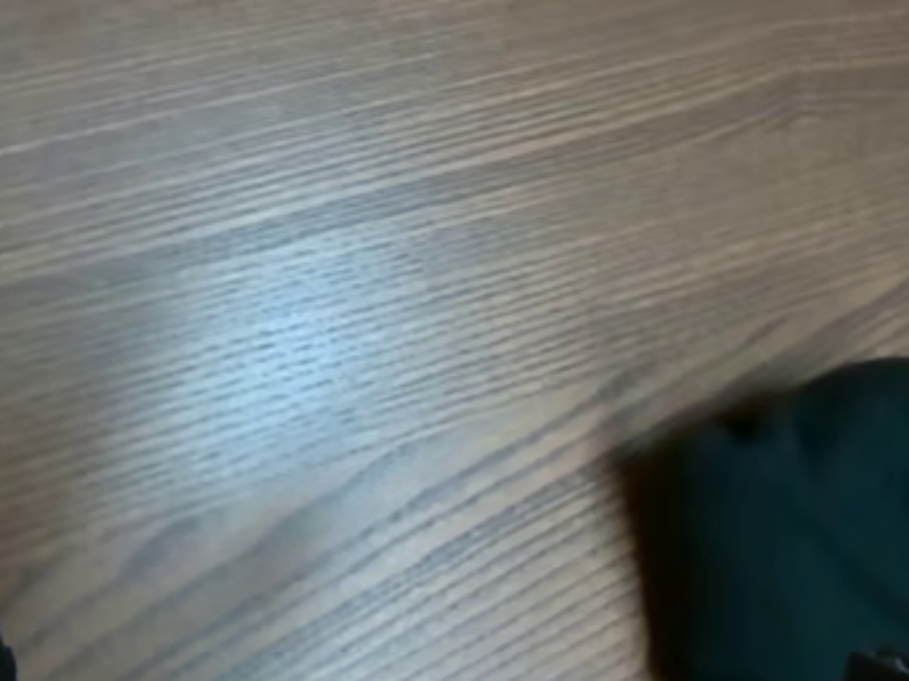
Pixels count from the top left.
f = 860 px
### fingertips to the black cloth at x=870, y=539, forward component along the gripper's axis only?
0.19 m

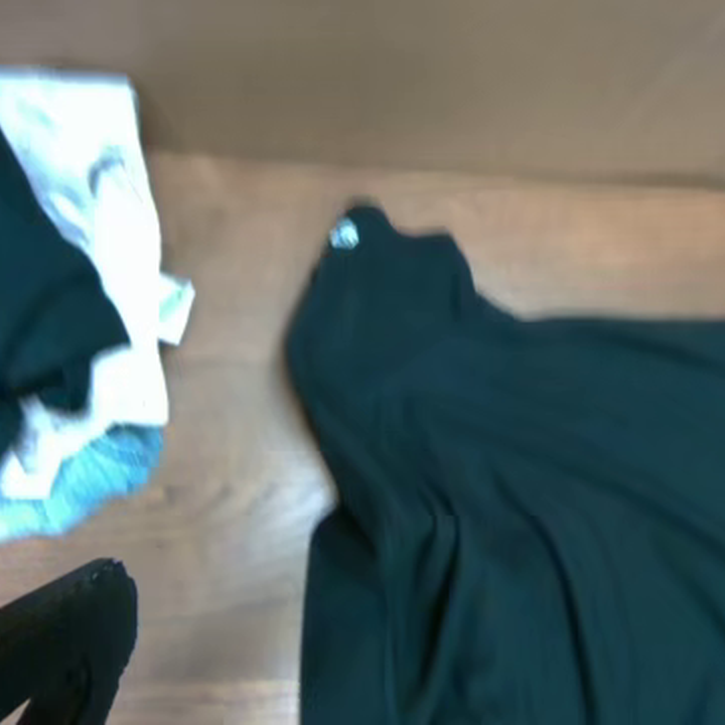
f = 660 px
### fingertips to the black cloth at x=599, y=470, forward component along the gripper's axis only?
0.34 m

